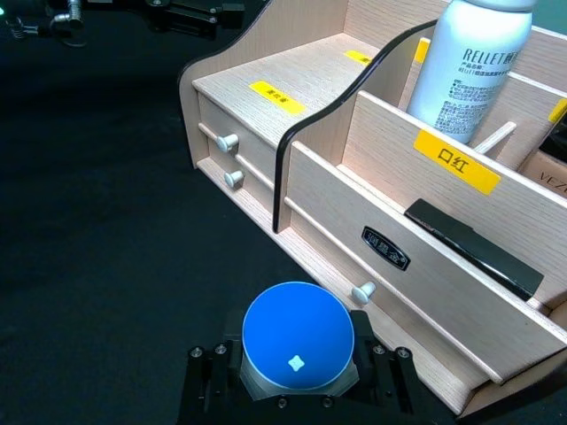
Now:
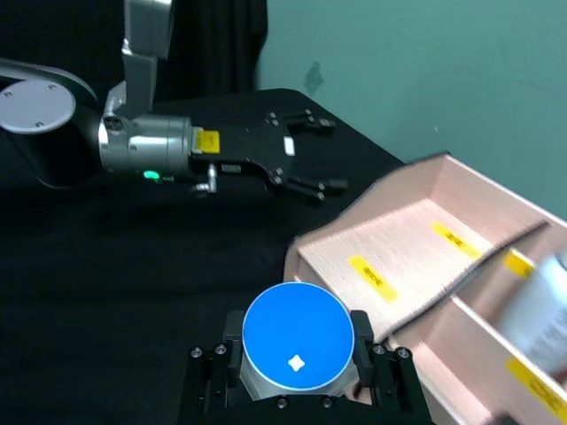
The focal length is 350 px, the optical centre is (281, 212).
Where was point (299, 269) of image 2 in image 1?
[200, 111]
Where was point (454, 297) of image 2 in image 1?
[359, 91]
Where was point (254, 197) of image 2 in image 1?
[160, 73]
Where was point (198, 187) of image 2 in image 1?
[56, 18]
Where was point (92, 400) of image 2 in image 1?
out of view
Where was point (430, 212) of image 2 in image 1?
[343, 42]
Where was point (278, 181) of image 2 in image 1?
[158, 3]
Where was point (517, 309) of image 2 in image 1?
[422, 79]
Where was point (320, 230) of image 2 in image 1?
[214, 57]
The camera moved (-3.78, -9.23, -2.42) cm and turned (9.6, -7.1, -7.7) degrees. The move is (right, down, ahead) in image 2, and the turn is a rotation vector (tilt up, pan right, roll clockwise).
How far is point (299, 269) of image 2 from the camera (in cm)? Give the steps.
Match in image 1: (200, 111)
Lens distortion: small
Without the rotation = (200, 111) rotated by (-9.6, 7.1, 7.7) degrees = (256, 167)
Disparity in y = 167 - 269 = -102 px
Pixels from centre = 167 - 212 = -45 px
Depth = (focal length * move down - pixels from centre * move ahead) / disparity = (350 * (-9.23) - (-45) * (-2.42)) / (-102) = (-3230.5 - 108.9) / (-102) = -3339.4 / (-102) = 32.7 cm
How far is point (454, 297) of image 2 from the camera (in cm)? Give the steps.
Match in image 1: (359, 91)
Lens distortion: small
Without the rotation = (359, 91) rotated by (-9.6, 7.1, 7.7) degrees = (414, 164)
Disparity in y = 164 - 297 = -133 px
Pixels from centre = 164 - 212 = -48 px
Depth = (focal length * move down - pixels from centre * move ahead) / disparity = (350 * (-9.23) - (-48) * (-2.42)) / (-133) = (-3230.5 - 116.16) / (-133) = -3346.66 / (-133) = 25.2 cm
